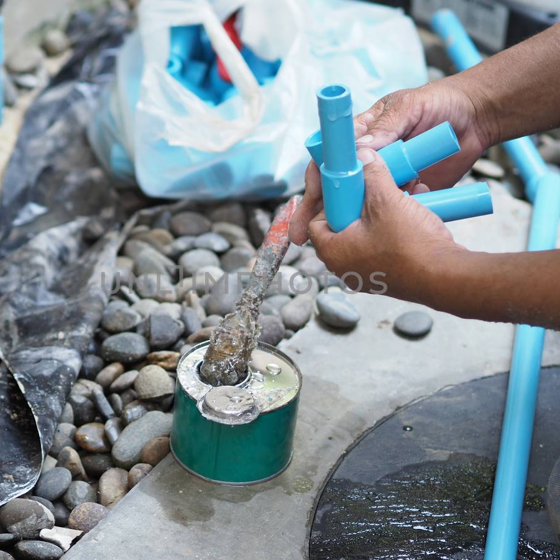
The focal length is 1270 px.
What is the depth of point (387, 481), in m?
1.007
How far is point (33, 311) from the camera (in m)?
1.163
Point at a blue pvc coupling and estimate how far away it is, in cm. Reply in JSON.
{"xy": [339, 158], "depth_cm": 84.3}
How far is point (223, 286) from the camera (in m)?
1.222
